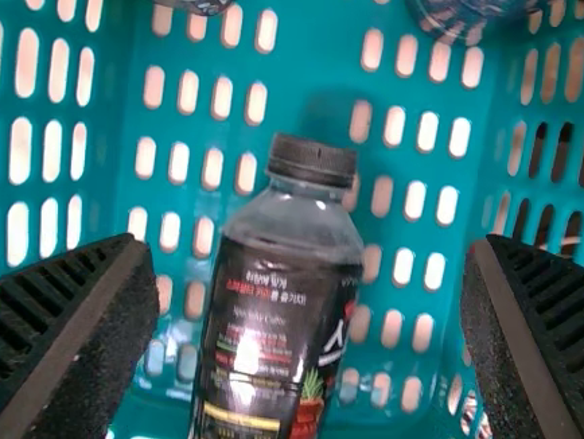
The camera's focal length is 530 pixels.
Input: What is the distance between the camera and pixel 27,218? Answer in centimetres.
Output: 22.7 cm.
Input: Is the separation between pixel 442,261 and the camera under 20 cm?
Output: No.
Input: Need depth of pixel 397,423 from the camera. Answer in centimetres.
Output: 29.7 cm.
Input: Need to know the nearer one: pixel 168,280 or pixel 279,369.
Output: Pixel 279,369.
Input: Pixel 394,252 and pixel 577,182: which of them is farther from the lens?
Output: Pixel 394,252.
